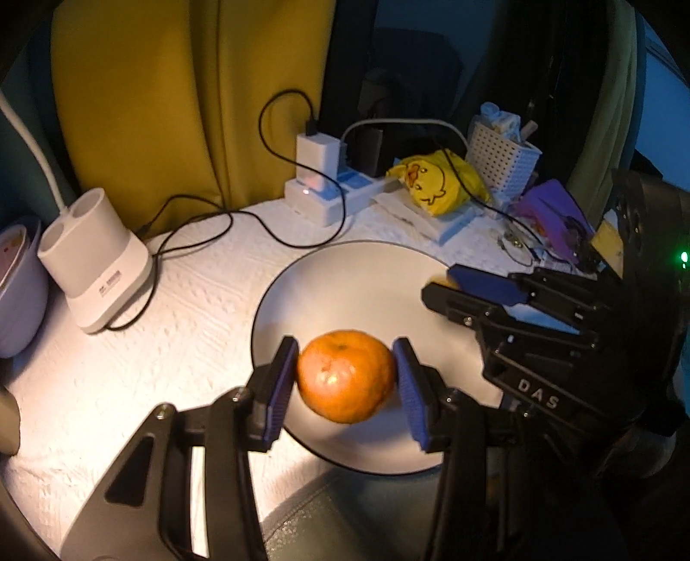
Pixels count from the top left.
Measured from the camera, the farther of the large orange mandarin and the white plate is the white plate.
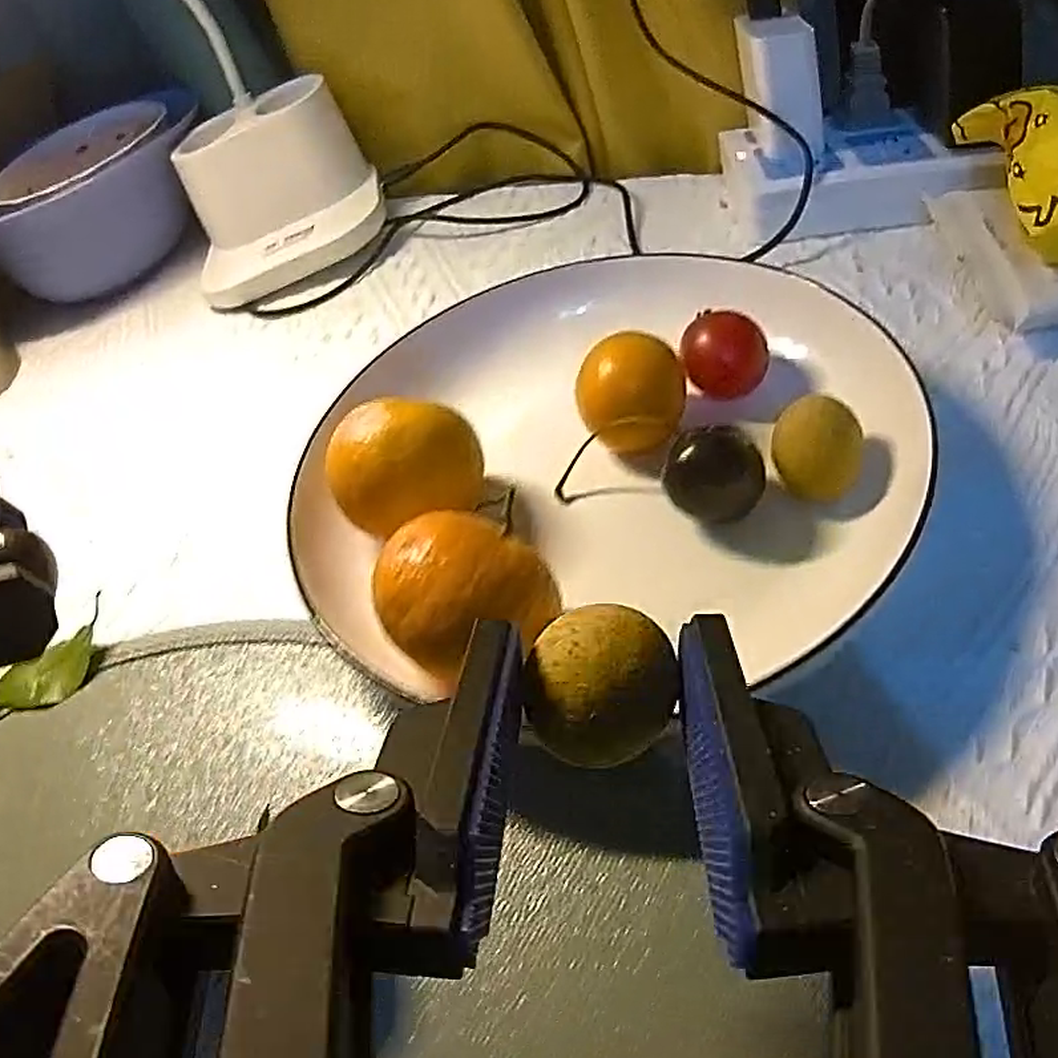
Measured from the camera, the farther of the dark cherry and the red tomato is the red tomato.
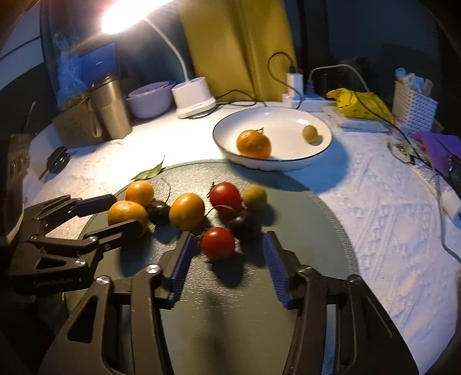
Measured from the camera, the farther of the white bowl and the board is the white bowl.
